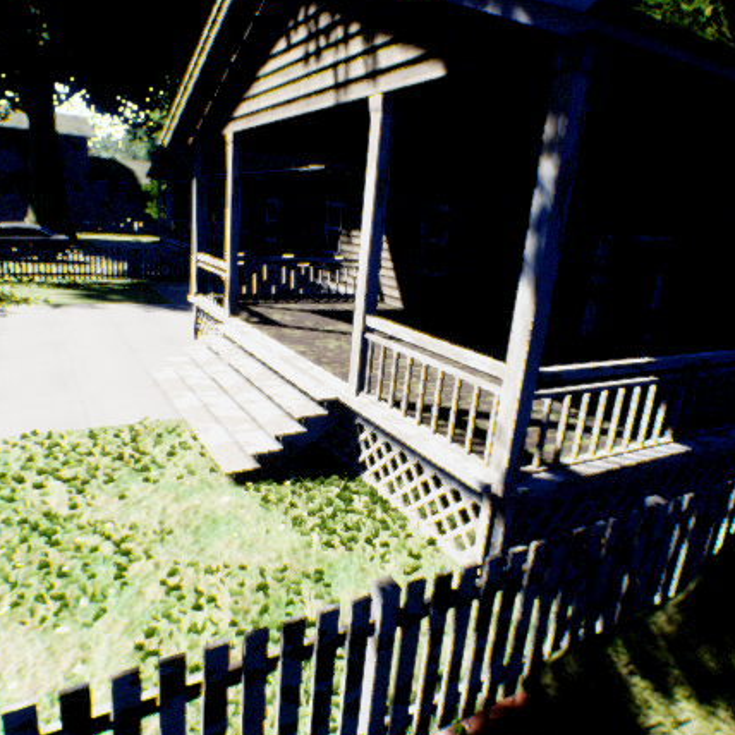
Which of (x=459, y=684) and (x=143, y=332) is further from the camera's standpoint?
(x=143, y=332)

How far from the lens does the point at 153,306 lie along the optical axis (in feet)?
55.2

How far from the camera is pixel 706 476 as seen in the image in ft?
22.8

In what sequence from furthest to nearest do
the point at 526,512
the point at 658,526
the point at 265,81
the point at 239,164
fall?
the point at 239,164 → the point at 265,81 → the point at 526,512 → the point at 658,526

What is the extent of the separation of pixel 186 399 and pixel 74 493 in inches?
114

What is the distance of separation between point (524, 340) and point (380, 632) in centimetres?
254

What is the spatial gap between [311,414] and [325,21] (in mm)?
4896

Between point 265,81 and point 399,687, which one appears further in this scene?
point 265,81

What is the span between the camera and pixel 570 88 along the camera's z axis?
4010 millimetres

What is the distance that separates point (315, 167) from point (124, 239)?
3229cm

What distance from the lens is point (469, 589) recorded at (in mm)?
3322

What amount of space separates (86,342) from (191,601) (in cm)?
941

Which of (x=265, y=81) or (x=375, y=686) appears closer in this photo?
(x=375, y=686)

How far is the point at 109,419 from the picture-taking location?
8.02m

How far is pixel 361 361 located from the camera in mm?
6741

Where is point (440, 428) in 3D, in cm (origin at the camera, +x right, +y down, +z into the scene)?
(81, 69, 625)

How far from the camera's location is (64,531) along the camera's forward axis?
17.1 ft

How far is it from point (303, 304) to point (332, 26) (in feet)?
24.3

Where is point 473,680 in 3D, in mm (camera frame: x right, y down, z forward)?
(682, 2049, 3608)

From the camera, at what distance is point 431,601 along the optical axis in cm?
319

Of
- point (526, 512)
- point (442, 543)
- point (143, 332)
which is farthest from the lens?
point (143, 332)

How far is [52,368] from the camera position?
10101 mm

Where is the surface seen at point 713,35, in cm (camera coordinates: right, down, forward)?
(840, -809, 1397)
